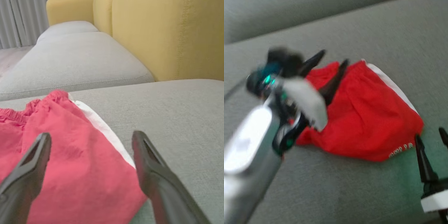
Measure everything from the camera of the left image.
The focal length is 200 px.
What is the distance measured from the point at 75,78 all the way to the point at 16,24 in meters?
3.24

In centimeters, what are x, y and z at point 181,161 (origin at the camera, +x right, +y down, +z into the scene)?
(8.4, 6.0, 25.3)

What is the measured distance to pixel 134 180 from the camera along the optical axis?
0.633ft

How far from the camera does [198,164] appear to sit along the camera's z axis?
0.25 m

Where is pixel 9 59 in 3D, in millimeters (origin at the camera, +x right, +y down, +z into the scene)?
(-1346, -690, 2530)

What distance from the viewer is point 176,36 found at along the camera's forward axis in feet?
2.02

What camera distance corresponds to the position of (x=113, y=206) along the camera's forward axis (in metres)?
0.17

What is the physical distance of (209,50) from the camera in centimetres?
60.6

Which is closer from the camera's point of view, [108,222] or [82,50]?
[108,222]

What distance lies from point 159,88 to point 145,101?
0.287 ft

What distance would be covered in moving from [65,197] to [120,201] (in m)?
0.05

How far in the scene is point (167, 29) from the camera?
2.099 ft

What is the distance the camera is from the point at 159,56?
707mm

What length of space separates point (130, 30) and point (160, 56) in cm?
42.3

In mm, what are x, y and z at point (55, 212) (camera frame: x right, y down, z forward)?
(-45, 81, 154)

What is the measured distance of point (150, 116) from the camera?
34.5cm

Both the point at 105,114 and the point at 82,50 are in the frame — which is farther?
the point at 82,50

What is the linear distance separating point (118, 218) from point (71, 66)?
24.09 inches

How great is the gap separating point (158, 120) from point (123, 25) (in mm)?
998

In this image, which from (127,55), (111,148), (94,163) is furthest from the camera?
(127,55)

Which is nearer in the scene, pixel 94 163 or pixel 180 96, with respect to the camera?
pixel 94 163

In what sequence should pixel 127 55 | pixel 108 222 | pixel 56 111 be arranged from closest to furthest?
1. pixel 108 222
2. pixel 56 111
3. pixel 127 55

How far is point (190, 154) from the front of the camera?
26.3cm
